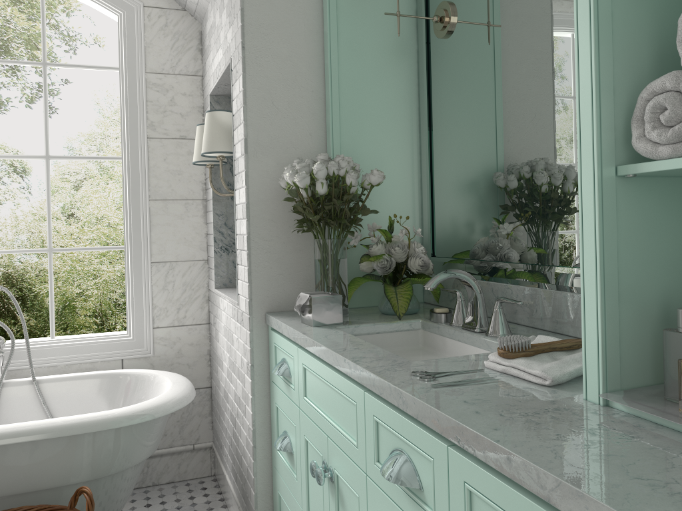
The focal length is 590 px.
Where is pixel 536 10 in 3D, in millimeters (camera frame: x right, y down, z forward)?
(633, -714, 1910)

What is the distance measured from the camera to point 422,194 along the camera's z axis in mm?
2636

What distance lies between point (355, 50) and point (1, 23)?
7084 mm

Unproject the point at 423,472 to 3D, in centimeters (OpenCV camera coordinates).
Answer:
(17, 49, 120)

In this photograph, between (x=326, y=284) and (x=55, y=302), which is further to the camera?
(x=55, y=302)

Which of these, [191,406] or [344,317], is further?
[191,406]

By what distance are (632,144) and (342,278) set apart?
136cm

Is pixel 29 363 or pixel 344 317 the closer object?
pixel 344 317

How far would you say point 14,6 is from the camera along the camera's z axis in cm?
773

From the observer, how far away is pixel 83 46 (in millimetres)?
8020

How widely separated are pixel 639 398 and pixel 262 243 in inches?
65.0

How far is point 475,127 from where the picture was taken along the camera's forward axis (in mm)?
2257

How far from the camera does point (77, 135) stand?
26.2ft

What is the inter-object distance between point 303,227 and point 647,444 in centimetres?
152

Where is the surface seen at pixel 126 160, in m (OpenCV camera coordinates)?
(-1.24, -0.41, 3.41)

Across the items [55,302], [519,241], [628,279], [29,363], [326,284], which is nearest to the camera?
[628,279]

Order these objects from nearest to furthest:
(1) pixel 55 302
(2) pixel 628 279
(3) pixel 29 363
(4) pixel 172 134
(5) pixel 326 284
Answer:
(2) pixel 628 279 < (5) pixel 326 284 < (3) pixel 29 363 < (4) pixel 172 134 < (1) pixel 55 302

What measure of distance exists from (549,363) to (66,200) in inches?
309

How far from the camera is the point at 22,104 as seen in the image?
7.77 metres

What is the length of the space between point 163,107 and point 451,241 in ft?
6.53

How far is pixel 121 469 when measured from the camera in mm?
2509

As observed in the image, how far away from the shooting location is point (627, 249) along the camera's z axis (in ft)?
3.72

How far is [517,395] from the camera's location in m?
1.20
